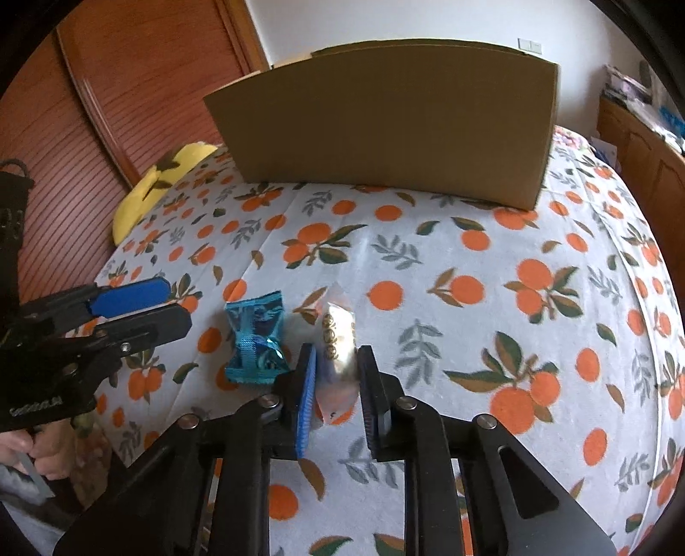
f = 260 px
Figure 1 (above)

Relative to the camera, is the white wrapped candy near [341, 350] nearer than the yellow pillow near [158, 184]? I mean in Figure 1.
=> Yes
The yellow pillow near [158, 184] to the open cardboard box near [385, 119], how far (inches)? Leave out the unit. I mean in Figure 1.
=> 25.5
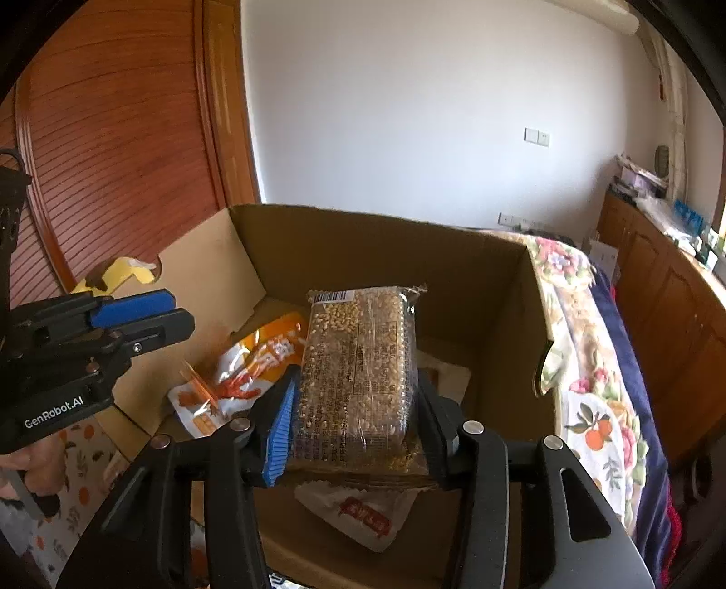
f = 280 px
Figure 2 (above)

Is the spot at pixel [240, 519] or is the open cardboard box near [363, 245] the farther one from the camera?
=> open cardboard box near [363, 245]
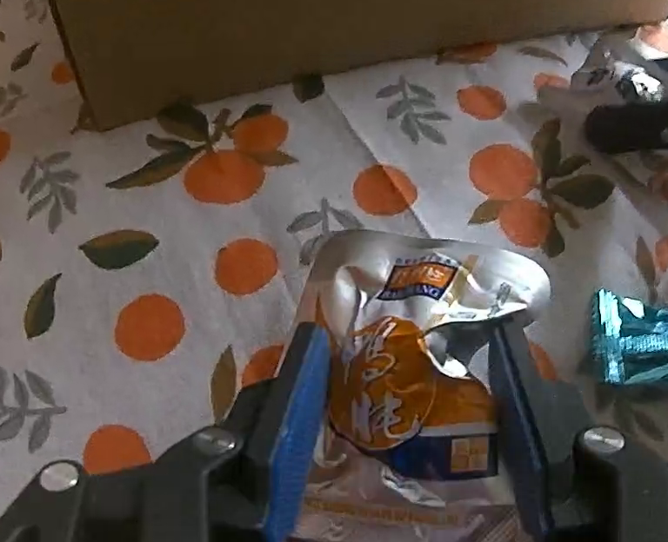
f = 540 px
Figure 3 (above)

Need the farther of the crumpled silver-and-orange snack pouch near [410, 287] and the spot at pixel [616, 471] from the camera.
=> crumpled silver-and-orange snack pouch near [410, 287]
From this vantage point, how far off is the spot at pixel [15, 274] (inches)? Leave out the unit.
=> 6.0
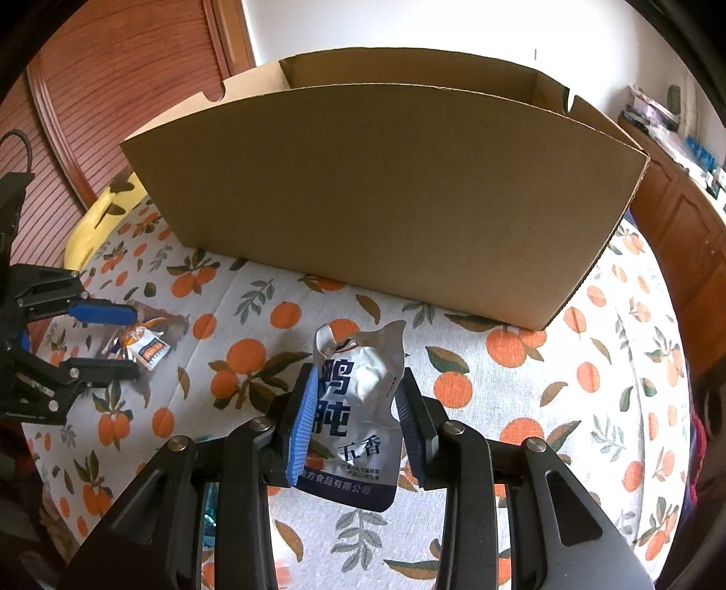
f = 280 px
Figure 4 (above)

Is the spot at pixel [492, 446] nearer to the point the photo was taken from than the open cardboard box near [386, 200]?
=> Yes
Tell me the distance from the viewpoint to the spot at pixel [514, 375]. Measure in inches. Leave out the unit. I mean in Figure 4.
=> 5.2
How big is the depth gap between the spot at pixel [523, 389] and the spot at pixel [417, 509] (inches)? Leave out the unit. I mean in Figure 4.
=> 1.0
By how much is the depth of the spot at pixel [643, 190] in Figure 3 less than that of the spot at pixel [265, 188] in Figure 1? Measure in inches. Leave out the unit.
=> 3.5
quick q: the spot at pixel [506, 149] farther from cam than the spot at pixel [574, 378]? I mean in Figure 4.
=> No
